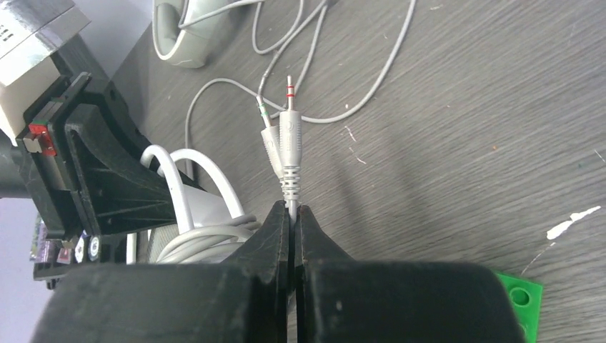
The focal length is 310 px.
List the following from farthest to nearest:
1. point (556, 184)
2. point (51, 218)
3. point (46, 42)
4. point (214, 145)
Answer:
point (214, 145), point (51, 218), point (556, 184), point (46, 42)

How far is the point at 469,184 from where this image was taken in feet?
0.63

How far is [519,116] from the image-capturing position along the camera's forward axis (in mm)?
181

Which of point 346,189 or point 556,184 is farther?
point 346,189

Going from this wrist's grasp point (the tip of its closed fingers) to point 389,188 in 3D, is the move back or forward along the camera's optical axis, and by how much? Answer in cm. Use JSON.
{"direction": "forward", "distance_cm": 7.5}

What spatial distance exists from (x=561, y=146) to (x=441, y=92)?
0.250 feet

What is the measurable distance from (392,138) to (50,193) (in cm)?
22.6

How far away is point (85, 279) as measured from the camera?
0.109 feet

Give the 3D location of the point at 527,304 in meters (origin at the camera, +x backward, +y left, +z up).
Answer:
(-0.145, -0.109, -0.061)

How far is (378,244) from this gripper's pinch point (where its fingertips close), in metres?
0.10

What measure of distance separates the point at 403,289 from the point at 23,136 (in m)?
0.20

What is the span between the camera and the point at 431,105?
215 mm

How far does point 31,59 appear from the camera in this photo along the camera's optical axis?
0.14 meters

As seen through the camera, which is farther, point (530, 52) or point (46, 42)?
point (530, 52)

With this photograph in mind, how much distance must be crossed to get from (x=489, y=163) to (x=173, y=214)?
0.740 ft

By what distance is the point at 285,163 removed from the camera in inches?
4.71

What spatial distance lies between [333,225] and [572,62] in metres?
0.18

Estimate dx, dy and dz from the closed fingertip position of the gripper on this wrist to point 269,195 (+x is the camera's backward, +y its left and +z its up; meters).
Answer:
(-0.150, 0.025, -0.001)

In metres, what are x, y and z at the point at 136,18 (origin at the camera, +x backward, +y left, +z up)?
(-0.591, 0.314, 0.303)

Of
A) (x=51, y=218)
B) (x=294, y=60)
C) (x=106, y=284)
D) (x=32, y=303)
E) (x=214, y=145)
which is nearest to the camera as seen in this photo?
(x=106, y=284)

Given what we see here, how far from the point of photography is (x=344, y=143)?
25.6 cm

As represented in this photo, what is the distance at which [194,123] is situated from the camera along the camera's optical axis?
41.3cm

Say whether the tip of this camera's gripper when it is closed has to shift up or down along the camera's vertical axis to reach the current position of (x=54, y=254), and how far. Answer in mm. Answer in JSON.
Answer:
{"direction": "down", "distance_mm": 121}

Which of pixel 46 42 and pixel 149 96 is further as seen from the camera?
pixel 149 96

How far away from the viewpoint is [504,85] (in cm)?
18.8

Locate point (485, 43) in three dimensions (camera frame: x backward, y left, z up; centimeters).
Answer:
(-19.9, -12.1, 8.6)

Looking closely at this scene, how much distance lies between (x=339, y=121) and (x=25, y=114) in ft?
0.68
